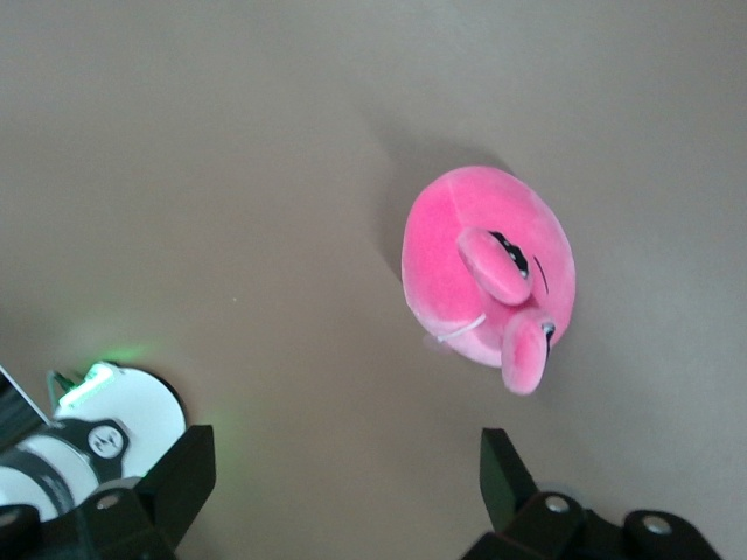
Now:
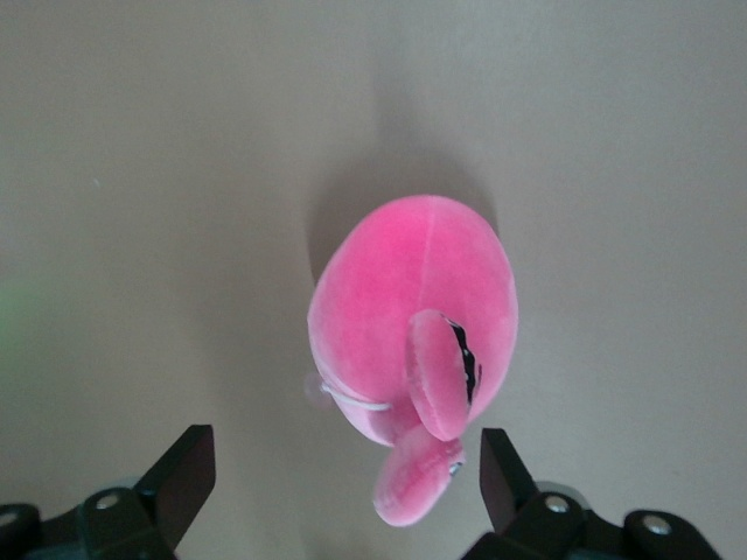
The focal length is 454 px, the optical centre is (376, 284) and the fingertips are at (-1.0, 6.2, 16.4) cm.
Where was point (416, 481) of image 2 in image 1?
[519, 344]
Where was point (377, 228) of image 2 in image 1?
[417, 211]
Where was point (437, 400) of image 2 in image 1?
[491, 271]
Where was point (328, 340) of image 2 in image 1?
[423, 300]
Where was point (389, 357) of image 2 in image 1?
[463, 281]
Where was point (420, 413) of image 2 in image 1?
[489, 290]
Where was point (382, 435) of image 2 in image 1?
[493, 345]
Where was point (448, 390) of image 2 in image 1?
[495, 261]
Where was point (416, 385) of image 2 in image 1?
[475, 271]
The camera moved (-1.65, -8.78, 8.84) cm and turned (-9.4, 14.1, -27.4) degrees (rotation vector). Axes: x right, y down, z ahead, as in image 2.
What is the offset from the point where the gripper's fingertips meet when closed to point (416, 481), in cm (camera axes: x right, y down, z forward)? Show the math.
Match in image 1: (519, 344)
Lens distortion: small
With the camera's turn undone = (519, 344) rotated by (9.4, -14.1, 27.4) degrees = (382, 301)
Shift in y = 301 − 481 = -180 px
Pixels from centre = 301 − 284 = 17 px
Depth = (focal length × move down − pixels from centre × move ahead) ÷ shift = (454 × (-8.78) − 17 × 8.84) ÷ (-180) = (-3986.12 − 150.28) ÷ (-180) = -4136.4 ÷ (-180) = 23.0 cm
Right of the camera = (x − centre x) × depth ÷ focal length = (416 − 376) × 23.0 ÷ 454 = 2.0 cm
Down from the camera = (y − centre y) × depth ÷ focal length = (481 − 284) × 23.0 ÷ 454 = 10.0 cm
From the fingertips = (right, down, depth) − fingertips = (2.0, 10.0, 23.0) − (-1.0, 6.2, 16.4) = (3.0, 3.8, 6.6) cm
Would closing now pinch that exact spot? no
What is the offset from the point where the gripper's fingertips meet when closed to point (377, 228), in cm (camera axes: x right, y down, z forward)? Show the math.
Match in image 1: (417, 211)
Lens distortion: small
With the camera's turn undone = (417, 211) rotated by (9.4, -14.1, 27.4) degrees = (357, 136)
Shift in y = 136 − 228 = -92 px
Pixels from centre = 136 − 284 = -148 px
Depth = (focal length × move down − pixels from centre × move ahead) ÷ shift = (454 × (-8.78) − (-148) × 8.84) ÷ (-92) = (-3986.12 − (-1308.32)) ÷ (-92) = -2677.8 ÷ (-92) = 29.1 cm
Right of the camera = (x − centre x) × depth ÷ focal length = (377 − 376) × 29.1 ÷ 454 = 0.1 cm
Down from the camera = (y − centre y) × depth ÷ focal length = (228 − 284) × 29.1 ÷ 454 = -3.6 cm
From the fingertips = (right, down, depth) − fingertips = (0.1, -3.6, 29.1) − (-1.0, 6.2, 16.4) = (1.1, -9.8, 12.7) cm
Would closing now pinch that exact spot? no
